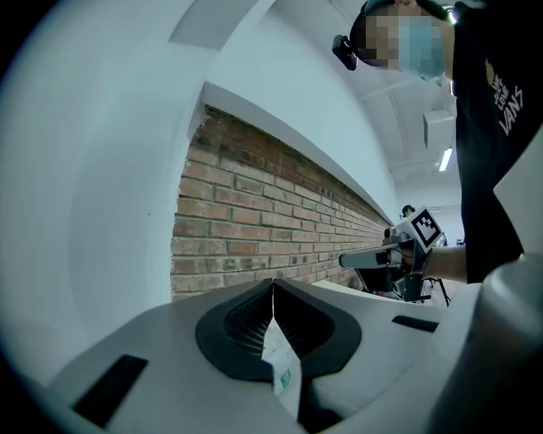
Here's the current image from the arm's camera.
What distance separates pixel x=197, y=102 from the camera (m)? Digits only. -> 0.293
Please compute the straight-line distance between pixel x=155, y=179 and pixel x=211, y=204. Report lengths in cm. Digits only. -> 23.7
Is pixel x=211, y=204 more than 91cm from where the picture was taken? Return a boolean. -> False
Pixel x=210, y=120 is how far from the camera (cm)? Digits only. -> 40.7
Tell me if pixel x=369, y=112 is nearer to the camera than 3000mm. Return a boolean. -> True
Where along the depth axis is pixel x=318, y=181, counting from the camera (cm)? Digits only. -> 78.9
